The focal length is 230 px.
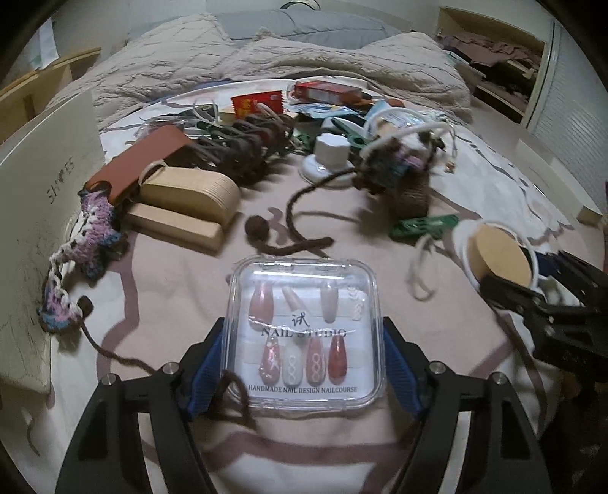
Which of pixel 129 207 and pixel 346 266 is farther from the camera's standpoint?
pixel 129 207

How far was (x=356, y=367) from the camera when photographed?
0.318 ft

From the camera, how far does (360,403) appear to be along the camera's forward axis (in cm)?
9.1

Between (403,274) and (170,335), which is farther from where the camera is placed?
(403,274)

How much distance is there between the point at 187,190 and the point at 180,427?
135 millimetres

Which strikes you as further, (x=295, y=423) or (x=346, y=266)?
(x=346, y=266)

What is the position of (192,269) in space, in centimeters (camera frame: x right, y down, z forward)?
(-7.0, 0.6, 13.9)

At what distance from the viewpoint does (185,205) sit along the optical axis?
14.3 cm

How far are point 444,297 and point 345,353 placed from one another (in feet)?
0.265

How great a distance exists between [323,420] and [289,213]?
132 millimetres

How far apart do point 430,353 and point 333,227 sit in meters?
0.104

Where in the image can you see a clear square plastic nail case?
(304,334)

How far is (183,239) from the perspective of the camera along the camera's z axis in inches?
5.88

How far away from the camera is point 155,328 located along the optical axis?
0.369 feet

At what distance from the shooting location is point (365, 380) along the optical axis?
0.094 m

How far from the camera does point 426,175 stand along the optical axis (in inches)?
5.59

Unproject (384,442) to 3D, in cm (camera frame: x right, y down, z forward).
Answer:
(4.0, 8.7, 8.2)

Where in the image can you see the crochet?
(87,236)

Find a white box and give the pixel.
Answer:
(42, 213)

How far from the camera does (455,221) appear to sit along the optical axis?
0.139 meters
